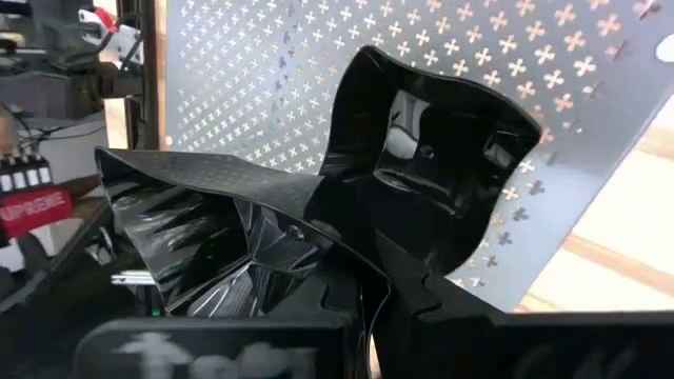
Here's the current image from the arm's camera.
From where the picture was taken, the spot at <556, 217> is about 0.164m away.
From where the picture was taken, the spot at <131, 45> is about 0.529m away.
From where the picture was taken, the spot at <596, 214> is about 0.283m away.
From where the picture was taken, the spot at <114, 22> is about 0.555m away.
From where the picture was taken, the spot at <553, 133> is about 0.155m away.
